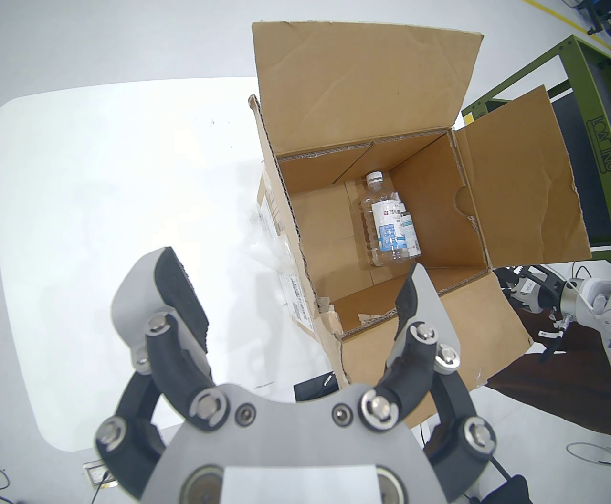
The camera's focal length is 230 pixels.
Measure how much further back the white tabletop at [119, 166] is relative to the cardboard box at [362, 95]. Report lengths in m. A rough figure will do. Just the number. 0.11
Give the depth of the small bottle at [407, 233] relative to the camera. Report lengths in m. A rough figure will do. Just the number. 0.45
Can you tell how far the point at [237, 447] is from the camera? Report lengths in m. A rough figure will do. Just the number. 0.05
